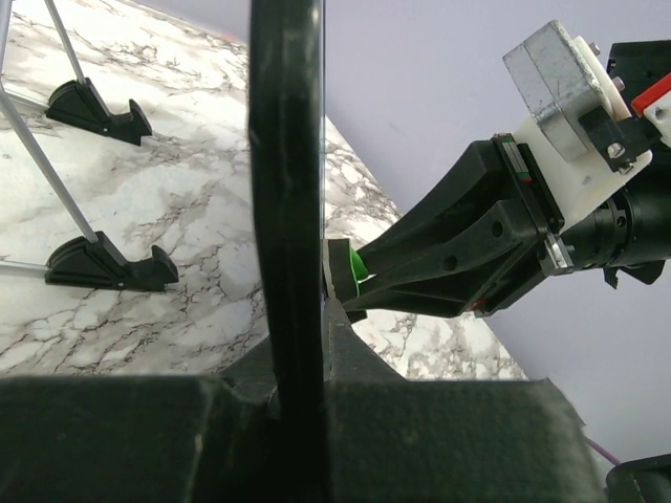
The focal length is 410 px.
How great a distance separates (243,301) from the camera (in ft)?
1.088

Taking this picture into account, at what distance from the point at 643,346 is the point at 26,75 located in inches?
30.73

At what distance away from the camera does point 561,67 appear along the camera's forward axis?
0.491 ft

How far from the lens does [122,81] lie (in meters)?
0.394

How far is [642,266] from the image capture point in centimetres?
24.9

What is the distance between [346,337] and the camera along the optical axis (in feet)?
0.338

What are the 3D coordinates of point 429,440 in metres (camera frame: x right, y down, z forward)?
(0.007, 0.014, 0.031)

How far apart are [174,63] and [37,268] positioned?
34.2 centimetres

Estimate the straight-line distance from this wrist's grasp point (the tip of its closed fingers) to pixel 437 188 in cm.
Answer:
11.4

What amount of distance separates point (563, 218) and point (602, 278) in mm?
496

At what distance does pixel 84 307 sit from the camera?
24.1 centimetres

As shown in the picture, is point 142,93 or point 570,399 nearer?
point 142,93

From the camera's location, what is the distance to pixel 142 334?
0.256m

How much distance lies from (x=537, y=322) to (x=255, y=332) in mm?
505

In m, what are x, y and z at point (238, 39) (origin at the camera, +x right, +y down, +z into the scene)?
(-0.164, -0.357, 0.669)

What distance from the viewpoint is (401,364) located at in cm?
42.8

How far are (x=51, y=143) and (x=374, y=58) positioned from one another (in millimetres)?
548

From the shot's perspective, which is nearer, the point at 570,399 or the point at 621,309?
the point at 621,309

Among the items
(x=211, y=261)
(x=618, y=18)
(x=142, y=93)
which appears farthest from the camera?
(x=618, y=18)

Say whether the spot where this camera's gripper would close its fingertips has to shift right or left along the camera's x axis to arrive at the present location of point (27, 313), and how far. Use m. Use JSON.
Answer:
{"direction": "left", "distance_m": 0.162}

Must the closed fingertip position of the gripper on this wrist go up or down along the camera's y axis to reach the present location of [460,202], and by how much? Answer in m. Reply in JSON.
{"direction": "up", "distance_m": 0.047}

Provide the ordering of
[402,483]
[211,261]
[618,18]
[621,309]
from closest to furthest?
[402,483] → [211,261] → [618,18] → [621,309]

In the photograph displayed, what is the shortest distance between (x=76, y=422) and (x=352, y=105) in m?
0.760

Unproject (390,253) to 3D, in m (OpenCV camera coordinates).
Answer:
(0.031, -0.002, 0.247)

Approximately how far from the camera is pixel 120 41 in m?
0.433

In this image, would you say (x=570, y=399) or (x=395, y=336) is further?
(x=570, y=399)

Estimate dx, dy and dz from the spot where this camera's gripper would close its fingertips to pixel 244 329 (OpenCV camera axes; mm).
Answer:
(-66, 37, 166)
